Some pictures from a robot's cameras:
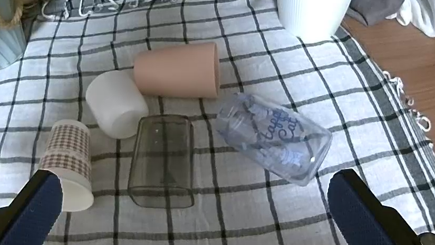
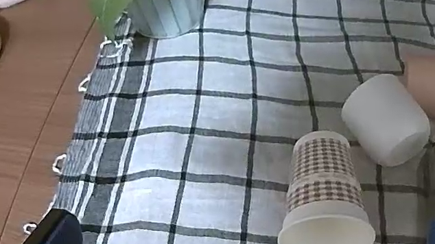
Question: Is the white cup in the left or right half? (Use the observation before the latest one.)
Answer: left

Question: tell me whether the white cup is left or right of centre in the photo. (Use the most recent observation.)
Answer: right

